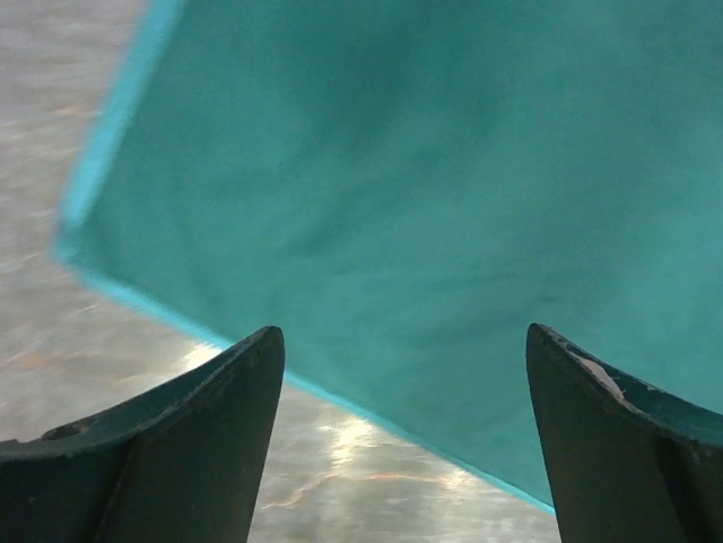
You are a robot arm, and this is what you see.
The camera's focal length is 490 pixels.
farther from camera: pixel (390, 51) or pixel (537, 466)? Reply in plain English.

I think pixel (537, 466).

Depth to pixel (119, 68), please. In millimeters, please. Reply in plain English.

It's about 179 mm away.

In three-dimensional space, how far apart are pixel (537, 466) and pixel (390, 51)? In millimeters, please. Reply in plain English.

Around 242 mm, point to point.

